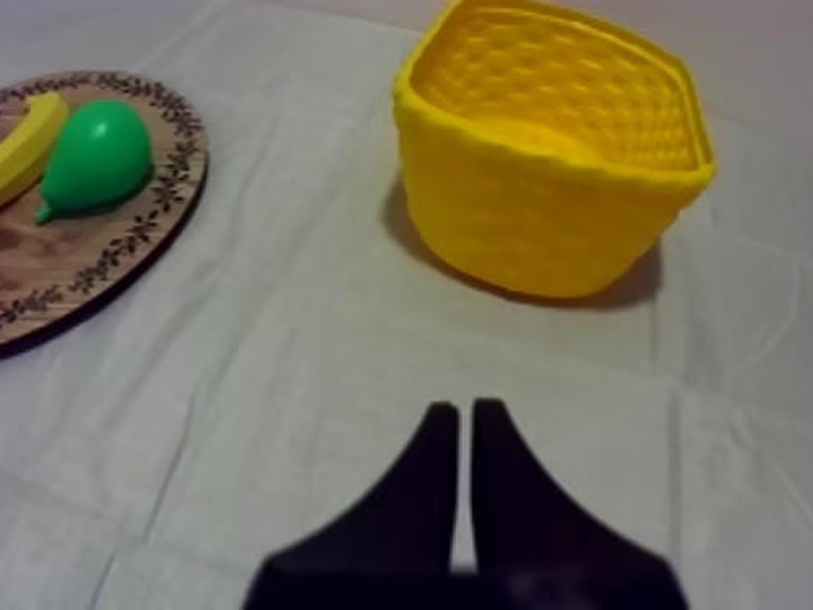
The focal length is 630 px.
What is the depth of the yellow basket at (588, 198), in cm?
32.5
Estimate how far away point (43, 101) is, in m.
0.367
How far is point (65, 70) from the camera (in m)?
0.451
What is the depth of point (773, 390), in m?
0.370
